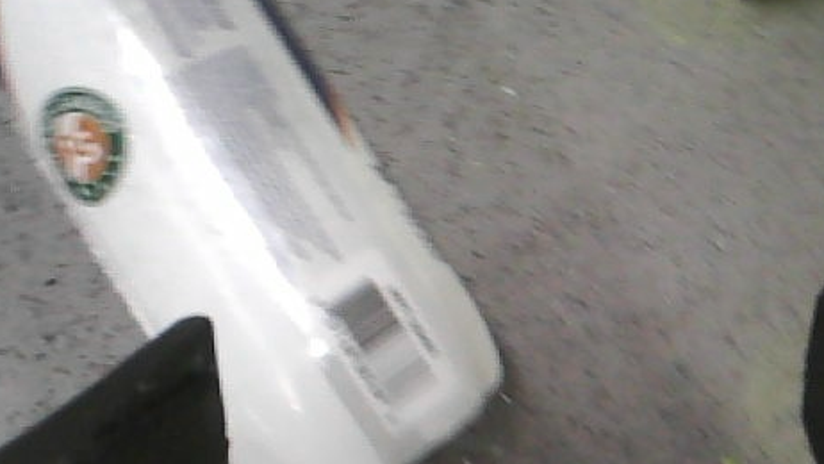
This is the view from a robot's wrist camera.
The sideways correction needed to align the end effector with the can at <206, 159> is 7 cm left.
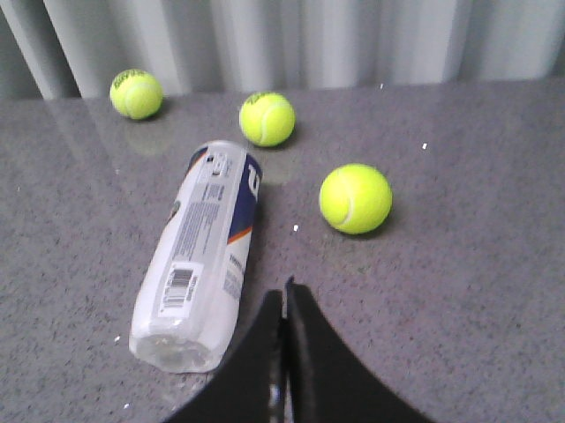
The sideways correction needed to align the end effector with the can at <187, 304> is 6 cm left.
